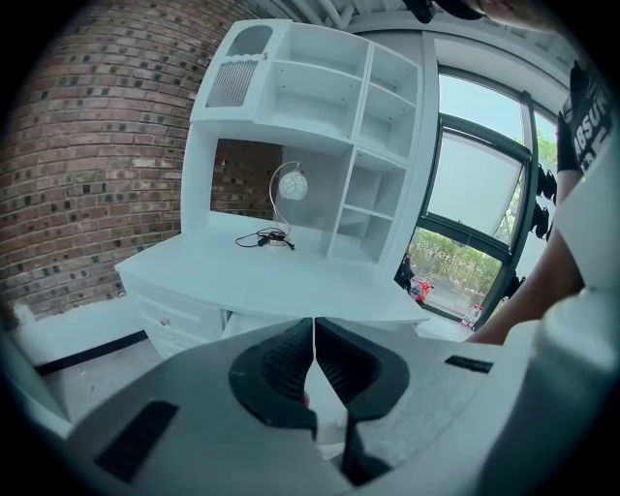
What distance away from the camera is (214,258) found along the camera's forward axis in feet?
1.52

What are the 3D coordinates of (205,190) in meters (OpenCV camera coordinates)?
(-0.586, -0.316, 0.680)

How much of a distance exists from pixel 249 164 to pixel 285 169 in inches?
12.62

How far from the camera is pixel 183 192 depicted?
516 millimetres

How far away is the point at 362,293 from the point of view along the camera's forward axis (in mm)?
468

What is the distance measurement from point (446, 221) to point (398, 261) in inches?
20.42

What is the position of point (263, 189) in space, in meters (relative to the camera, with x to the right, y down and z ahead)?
(-0.406, -0.493, 1.167)

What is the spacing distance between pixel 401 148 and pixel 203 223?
45.08 inches

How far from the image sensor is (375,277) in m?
0.60

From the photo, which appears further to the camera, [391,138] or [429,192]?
[429,192]

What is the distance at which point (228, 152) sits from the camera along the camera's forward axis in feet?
2.65

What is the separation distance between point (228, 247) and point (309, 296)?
0.40 m

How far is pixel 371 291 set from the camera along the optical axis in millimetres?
488

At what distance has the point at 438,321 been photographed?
0.89 meters

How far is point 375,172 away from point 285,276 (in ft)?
2.56

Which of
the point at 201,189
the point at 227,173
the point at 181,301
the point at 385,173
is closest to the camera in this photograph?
the point at 181,301

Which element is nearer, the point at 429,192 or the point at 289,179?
the point at 289,179

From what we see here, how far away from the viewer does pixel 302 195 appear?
0.64m

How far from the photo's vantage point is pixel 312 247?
774 millimetres

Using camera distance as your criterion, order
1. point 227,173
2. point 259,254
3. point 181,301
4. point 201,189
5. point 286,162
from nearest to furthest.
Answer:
point 181,301 < point 259,254 < point 201,189 < point 227,173 < point 286,162

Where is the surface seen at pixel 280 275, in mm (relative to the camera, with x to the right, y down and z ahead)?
(-102, 93, 467)

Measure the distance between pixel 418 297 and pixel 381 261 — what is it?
2.342 feet

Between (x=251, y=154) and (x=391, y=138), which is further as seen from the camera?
(x=251, y=154)
